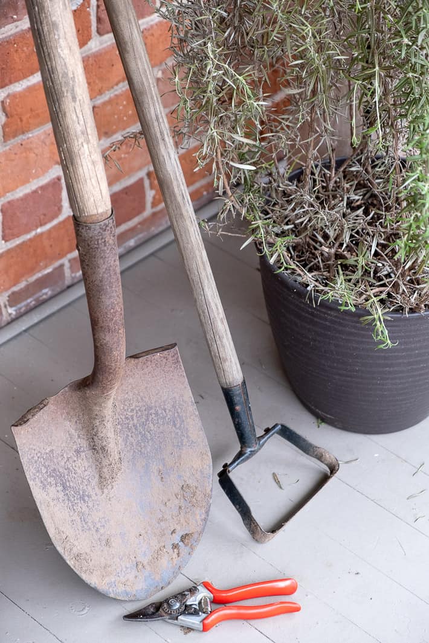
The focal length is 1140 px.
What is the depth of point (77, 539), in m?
1.264
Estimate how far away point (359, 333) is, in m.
1.317
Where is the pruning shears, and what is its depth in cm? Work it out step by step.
Pixel: (206, 595)
Endpoints: (123, 616), (296, 590)
Apparent size = sqrt((296 - 123)^2 + (616 - 590)^2) = 175 px
True size: about 19.3 cm
Depth = focal length * true size / apparent size = 1140 * 19.3 / 175 = 125.7 cm
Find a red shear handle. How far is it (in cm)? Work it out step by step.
Pixel: (248, 613)
Endpoints: (203, 619), (299, 605)
Apparent size = sqrt((299 - 203)^2 + (619 - 605)^2) = 97 px
True size: about 10.7 cm
Depth = focal length * true size / apparent size = 1140 * 10.7 / 97 = 125.8 cm
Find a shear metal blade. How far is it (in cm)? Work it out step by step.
Pixel: (146, 613)
Endpoints: (122, 617), (159, 610)
Apparent size = sqrt((159 - 122)^2 + (617 - 610)^2) = 38 px
True size: about 4.1 cm
Depth = focal length * true size / apparent size = 1140 * 4.1 / 38 = 123.0 cm
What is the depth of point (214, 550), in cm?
134.9
